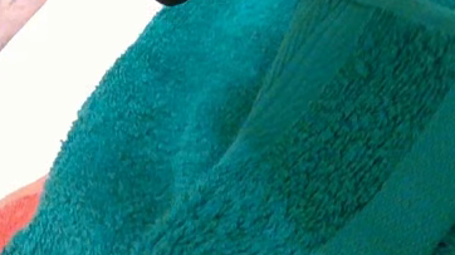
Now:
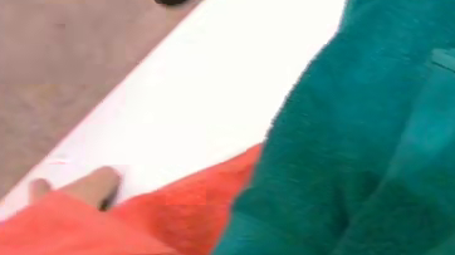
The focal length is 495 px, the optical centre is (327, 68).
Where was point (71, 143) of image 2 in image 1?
out of view
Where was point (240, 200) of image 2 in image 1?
[9, 251]
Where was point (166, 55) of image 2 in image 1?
[27, 38]
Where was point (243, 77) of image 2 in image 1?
[97, 52]
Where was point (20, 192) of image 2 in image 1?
out of view
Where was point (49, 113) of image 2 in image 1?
out of view
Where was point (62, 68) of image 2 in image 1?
out of view
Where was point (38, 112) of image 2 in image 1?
out of view
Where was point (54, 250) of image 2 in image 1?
out of view
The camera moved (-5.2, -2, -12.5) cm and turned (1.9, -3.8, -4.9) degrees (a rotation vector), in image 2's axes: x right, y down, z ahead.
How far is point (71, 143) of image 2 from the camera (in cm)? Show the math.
Match in image 1: out of view, so can't triangulate
Depth by eye ≈ 58.5 cm
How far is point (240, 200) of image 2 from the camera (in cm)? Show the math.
Match in image 1: (9, 251)
Lens distortion: too large to triangulate
Depth by eye ≈ 30.0 cm
